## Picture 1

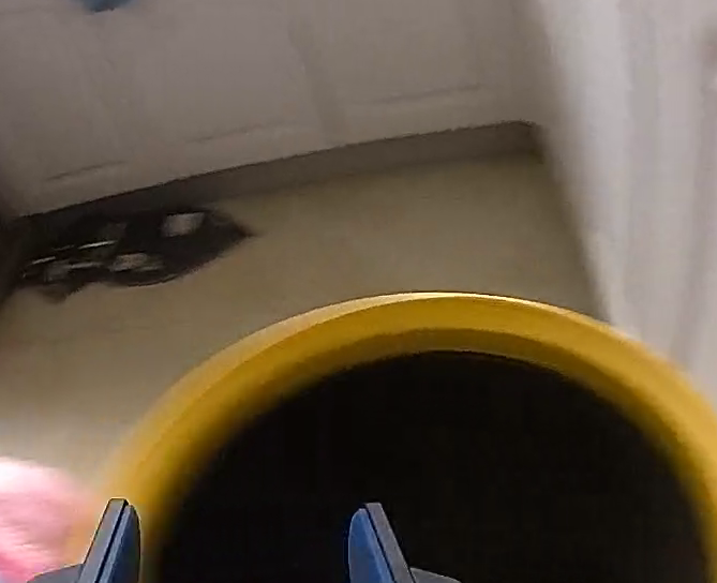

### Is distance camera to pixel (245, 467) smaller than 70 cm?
Yes

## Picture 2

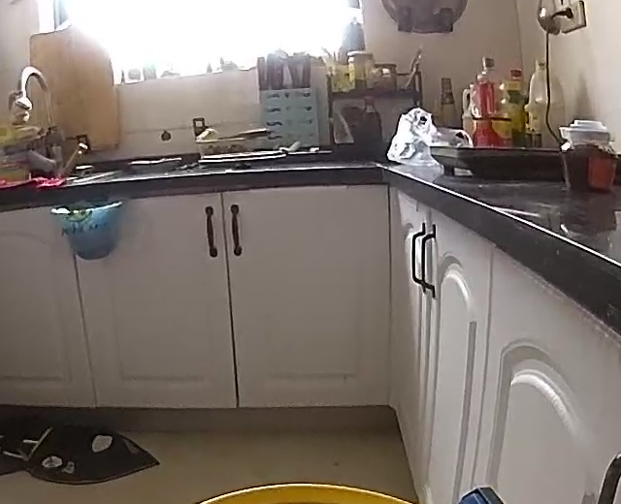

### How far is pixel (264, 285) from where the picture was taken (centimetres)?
152.6

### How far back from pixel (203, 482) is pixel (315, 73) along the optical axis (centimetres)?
58.3

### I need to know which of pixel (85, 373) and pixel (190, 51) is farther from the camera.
pixel (190, 51)

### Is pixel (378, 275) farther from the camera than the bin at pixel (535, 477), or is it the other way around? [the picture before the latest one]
pixel (378, 275)

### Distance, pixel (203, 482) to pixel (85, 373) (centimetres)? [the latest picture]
48.0

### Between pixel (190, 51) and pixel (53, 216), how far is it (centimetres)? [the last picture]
87.3

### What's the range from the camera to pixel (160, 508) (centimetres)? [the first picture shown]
25.5

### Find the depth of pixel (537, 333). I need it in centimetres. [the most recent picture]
51.1

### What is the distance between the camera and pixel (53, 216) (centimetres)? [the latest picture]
148.4

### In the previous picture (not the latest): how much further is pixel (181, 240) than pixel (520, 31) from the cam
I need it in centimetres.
25.0

